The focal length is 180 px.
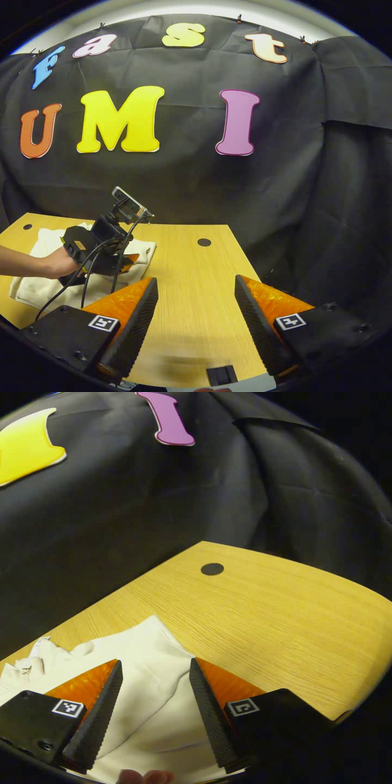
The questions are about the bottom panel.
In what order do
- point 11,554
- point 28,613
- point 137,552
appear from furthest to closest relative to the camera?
point 137,552, point 28,613, point 11,554

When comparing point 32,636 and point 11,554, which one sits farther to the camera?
point 32,636

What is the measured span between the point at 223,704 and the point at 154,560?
0.388m

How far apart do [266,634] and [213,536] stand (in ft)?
1.348

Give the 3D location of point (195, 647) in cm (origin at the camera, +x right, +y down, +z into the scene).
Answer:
(0.2, 9.1, 22.6)

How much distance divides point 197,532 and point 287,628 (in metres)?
0.382

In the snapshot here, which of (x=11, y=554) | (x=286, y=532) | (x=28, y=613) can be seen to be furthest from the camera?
(x=286, y=532)

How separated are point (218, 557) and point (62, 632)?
0.408 meters

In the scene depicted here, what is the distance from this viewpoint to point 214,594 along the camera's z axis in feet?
1.037

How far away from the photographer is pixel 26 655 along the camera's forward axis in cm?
20.1

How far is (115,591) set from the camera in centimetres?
36.0

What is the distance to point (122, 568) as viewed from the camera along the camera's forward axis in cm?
35.3

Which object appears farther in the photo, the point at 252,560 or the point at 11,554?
the point at 252,560

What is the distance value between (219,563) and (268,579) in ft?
0.421

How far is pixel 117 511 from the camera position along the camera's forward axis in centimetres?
28.2

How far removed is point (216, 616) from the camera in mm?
270

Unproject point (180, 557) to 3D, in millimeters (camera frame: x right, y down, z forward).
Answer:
(-40, -93, 456)

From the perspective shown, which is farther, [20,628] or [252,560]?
[252,560]

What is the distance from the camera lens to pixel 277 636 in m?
0.221

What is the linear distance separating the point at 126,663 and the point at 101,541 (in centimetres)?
25.3

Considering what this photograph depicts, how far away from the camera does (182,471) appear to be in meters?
0.351

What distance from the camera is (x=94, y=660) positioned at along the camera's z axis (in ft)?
0.669

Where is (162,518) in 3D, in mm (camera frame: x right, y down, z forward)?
(-73, -184, 375)
